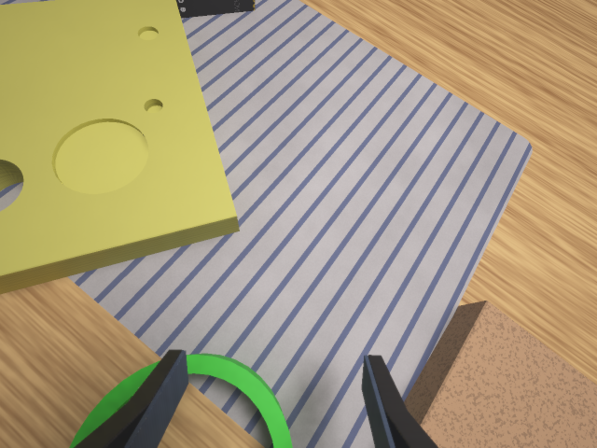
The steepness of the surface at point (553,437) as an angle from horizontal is 0°.
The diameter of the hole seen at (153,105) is 11 mm.
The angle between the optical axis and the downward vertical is 23°.
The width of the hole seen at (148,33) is 13 mm.
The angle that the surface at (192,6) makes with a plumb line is 0°.
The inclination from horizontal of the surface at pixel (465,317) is 90°.
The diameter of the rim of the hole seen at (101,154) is 49 mm.
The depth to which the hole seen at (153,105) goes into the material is 6 mm.
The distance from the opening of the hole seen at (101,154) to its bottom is 3 mm.
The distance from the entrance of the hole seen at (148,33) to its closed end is 3 mm.
